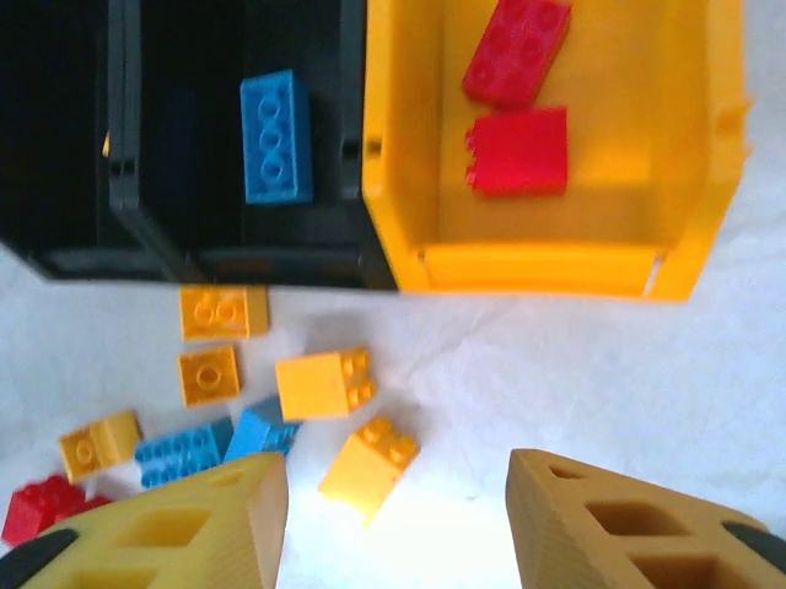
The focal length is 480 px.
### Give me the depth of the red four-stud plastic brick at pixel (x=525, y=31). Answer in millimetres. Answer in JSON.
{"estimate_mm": 215}

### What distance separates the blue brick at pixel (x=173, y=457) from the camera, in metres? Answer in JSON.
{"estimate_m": 0.295}

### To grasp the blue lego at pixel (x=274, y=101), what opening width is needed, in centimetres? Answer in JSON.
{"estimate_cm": 3.6}

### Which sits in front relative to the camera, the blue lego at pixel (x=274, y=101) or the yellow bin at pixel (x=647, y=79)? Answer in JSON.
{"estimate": "yellow bin"}

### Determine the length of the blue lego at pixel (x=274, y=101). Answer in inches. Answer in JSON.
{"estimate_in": 2.7}

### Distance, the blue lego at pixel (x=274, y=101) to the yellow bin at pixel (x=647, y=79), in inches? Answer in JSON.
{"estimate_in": 7.2}

